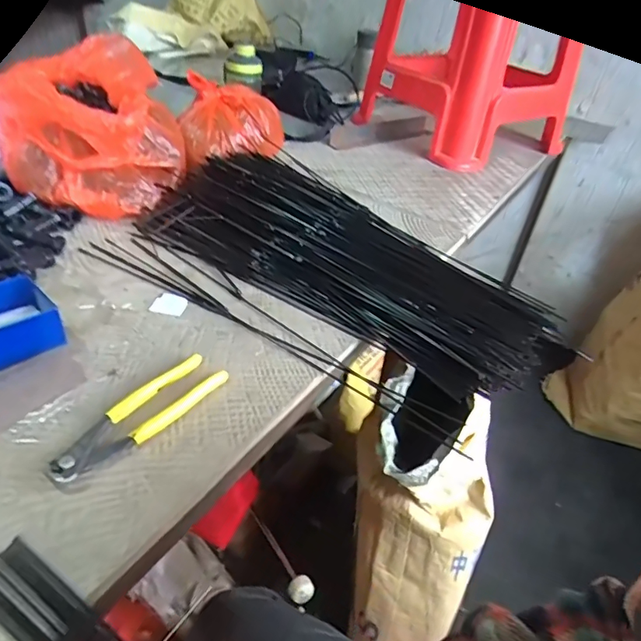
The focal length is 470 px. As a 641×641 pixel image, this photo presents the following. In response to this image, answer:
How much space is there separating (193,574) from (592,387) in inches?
50.86

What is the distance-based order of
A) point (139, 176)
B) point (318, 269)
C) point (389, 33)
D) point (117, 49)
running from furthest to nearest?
point (389, 33) > point (117, 49) > point (139, 176) > point (318, 269)

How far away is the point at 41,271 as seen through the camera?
23.61 inches

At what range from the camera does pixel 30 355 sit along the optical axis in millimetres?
467

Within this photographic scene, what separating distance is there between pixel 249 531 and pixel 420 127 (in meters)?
1.143

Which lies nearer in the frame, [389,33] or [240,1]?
[389,33]

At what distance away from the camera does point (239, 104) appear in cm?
84.9

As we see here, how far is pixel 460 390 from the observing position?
0.481 m

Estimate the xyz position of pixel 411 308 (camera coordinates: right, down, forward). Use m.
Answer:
(0.108, -0.014, 0.562)

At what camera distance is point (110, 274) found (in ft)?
1.976

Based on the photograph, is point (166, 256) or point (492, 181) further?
point (492, 181)

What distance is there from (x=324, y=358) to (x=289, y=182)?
1.140 ft

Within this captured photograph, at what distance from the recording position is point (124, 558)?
32.8 cm

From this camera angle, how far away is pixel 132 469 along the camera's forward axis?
38.2 centimetres

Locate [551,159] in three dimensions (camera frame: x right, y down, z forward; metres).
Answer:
(0.482, -0.337, 0.989)

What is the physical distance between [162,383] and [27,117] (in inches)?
18.50

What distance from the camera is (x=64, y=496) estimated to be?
35.5 cm

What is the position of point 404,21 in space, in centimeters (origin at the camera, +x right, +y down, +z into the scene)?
(35.5, -126.8, 200.7)

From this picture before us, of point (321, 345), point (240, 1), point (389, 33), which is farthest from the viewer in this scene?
point (240, 1)

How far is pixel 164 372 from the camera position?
1.530ft

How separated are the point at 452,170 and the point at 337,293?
59.9 cm

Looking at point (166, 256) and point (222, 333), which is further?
point (166, 256)

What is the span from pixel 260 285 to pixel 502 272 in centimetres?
140.5
